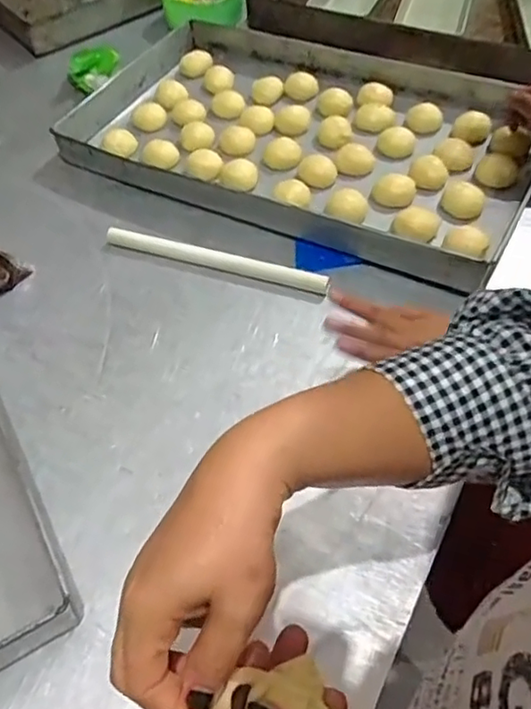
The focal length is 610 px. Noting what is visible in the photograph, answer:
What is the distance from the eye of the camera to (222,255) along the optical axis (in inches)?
28.52

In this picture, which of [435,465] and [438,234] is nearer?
[435,465]

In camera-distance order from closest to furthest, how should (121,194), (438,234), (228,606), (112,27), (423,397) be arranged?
(228,606), (423,397), (438,234), (121,194), (112,27)

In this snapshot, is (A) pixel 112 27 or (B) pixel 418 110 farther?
(A) pixel 112 27

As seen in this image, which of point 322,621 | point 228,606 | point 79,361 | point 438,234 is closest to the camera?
point 228,606

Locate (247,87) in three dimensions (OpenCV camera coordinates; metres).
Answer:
(-0.031, -0.446, 1.008)

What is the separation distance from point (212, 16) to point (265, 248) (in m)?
0.60

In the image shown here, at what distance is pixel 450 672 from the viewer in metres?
0.28

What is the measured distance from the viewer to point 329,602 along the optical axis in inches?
19.55

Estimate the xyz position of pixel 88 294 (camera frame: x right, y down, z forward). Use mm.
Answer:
(-212, -71, 718)

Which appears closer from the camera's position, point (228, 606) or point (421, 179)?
point (228, 606)

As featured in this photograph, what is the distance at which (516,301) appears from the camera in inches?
14.07

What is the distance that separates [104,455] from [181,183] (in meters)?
0.37

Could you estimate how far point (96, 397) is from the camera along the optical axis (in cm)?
61.9

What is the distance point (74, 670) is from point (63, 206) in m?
0.58

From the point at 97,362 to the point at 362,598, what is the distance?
13.96 inches

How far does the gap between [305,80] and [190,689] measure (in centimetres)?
88.9

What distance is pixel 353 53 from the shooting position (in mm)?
956

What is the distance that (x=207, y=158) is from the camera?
32.79 inches

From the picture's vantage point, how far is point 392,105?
911 millimetres

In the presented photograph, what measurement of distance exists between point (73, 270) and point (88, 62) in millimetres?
451

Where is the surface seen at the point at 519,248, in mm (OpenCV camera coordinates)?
(331, -139, 806)

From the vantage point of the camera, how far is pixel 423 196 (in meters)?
0.78
